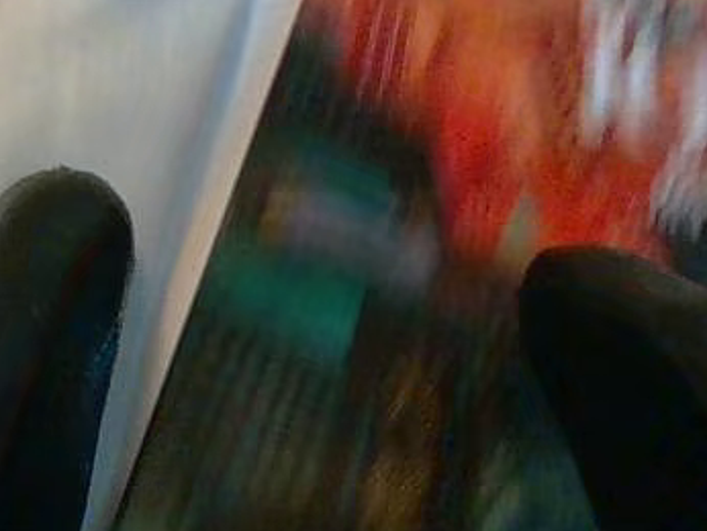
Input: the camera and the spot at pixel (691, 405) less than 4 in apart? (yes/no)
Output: Yes
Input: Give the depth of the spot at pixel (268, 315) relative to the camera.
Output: It's about 4.2 in away.
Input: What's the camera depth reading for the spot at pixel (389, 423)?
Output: Close to 4.1 in.
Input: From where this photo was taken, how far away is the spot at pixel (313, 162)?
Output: 4.8 in or so.
